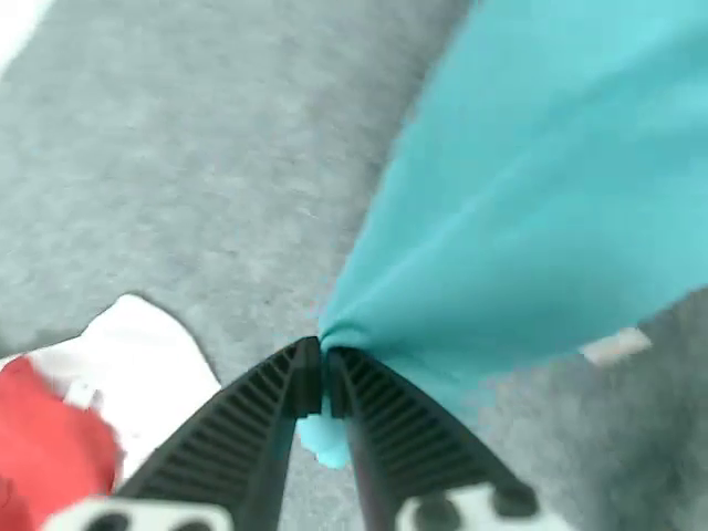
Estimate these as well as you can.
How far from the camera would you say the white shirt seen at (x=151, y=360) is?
32.2 cm
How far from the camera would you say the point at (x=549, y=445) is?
26.3 cm
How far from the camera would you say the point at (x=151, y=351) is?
32.3 cm
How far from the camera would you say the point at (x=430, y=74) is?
27.5 cm
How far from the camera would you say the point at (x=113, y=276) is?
34.7 cm
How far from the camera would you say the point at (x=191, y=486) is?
8.2 cm
